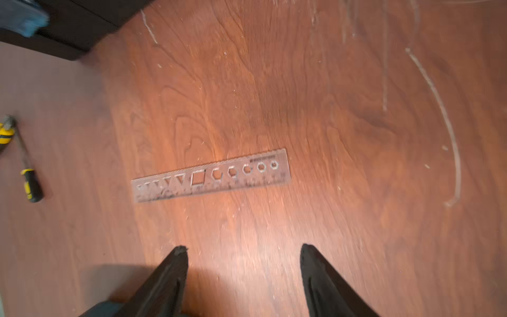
(1) Is the ruler's width under 0.6 in? Reply YES or NO.
Solution: NO
(2) Please report the distance between the lens and the ruler.
Solution: 7.2 in
